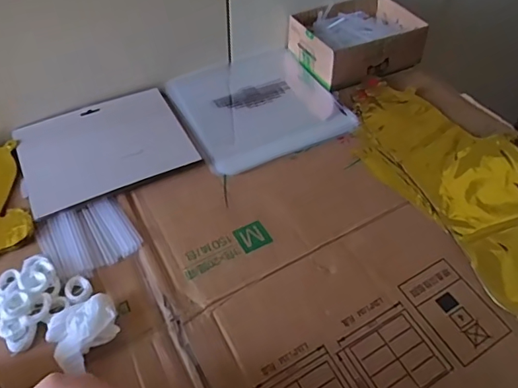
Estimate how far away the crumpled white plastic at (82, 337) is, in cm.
41.6
